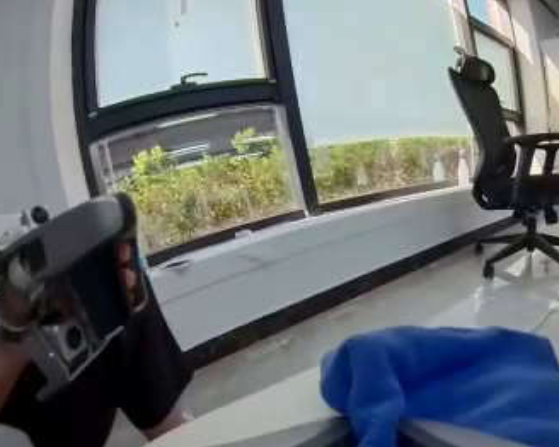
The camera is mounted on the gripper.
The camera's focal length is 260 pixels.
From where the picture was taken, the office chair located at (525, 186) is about 0.7 m away.
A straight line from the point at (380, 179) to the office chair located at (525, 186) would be 0.9 m long.
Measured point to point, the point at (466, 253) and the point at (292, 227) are 1.0 m apart.
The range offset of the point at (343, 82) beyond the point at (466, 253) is 0.2 m.
